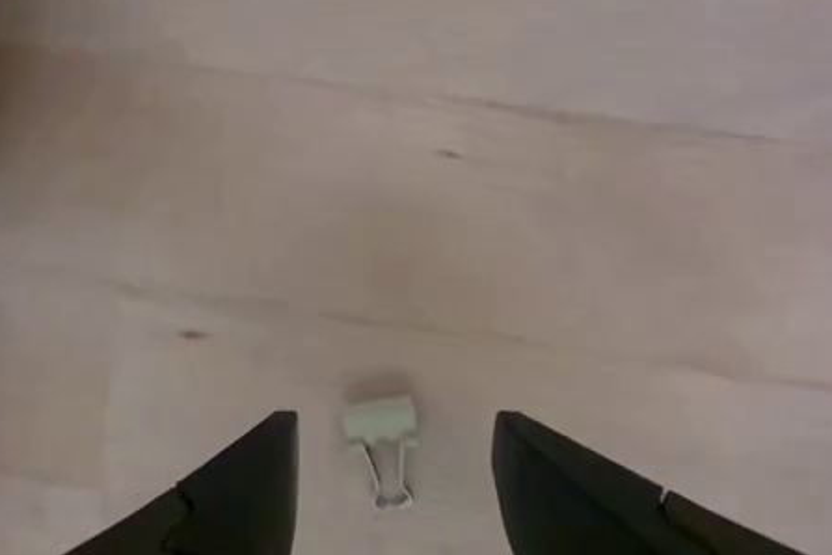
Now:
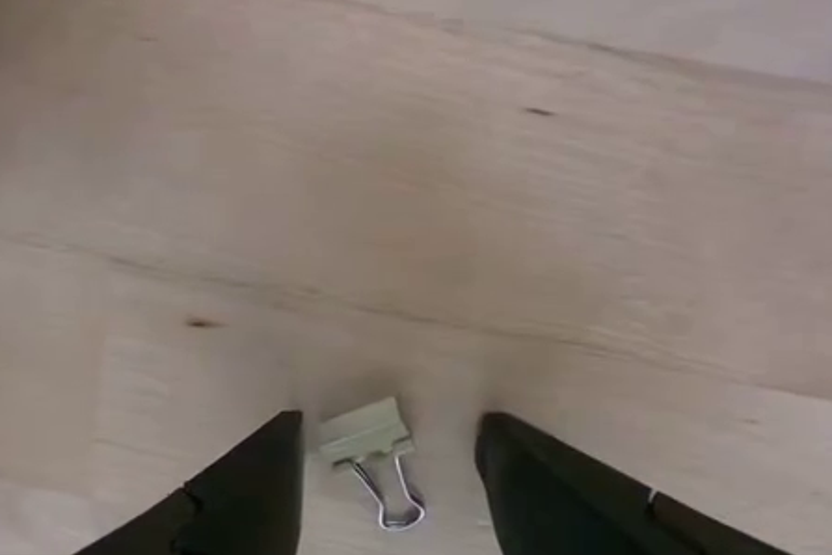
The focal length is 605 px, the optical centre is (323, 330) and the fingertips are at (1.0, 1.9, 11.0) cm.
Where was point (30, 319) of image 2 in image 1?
[52, 338]
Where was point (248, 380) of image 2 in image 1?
[238, 381]
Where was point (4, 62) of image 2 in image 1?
[34, 137]
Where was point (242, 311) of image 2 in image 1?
[229, 324]
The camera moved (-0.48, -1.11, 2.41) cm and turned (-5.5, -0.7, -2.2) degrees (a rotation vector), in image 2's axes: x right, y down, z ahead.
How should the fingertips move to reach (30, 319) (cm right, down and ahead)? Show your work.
Same point in image 1: (52, 338)
Lens distortion: small
Corrected for the turn = (52, 338) rotated by (5.5, 0.7, 2.2) degrees = (61, 270)
Disparity in y = 270 - 319 = -49 px
Pixels from centre = 270 - 330 = -60 px
Depth = (focal length · move down - pixels from centre · move ahead) / disparity = (605 · (-1.11) - (-60) · 2.41) / (-49) = (-671.55 - (-144.6)) / (-49) = -526.95 / (-49) = 10.8 cm
Right of the camera = (x - centre x) · depth / focal length = (30 - 323) · 10.8 / 605 = -5.2 cm
Down from the camera = (y - centre y) · depth / focal length = (319 - 330) · 10.8 / 605 = -0.2 cm
Offset = (right, down, depth) - fingertips = (-5.2, -0.2, 10.8) - (1.0, 1.9, 11.0) = (-6.2, -2.1, -0.2) cm
Between the fingers? no
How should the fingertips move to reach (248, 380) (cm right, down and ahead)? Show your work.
Same point in image 1: (238, 381)
Lens distortion: small
Corrected for the turn = (238, 381) rotated by (5.5, 0.7, 2.2) degrees = (245, 320)
Disparity in y = 320 - 380 = -60 px
Pixels from centre = 320 - 330 = -10 px
Depth = (focal length · move down - pixels from centre · move ahead) / disparity = (605 · (-1.11) - (-10) · 2.41) / (-60) = (-671.55 - (-24.1)) / (-60) = -647.45 / (-60) = 10.8 cm
Right of the camera = (x - centre x) · depth / focal length = (248 - 323) · 10.8 / 605 = -1.3 cm
Down from the camera = (y - centre y) · depth / focal length = (380 - 330) · 10.8 / 605 = 0.9 cm
Offset = (right, down, depth) - fingertips = (-1.3, 0.9, 10.8) - (1.0, 1.9, 11.0) = (-2.3, -1.0, -0.2) cm
Between the fingers? maybe
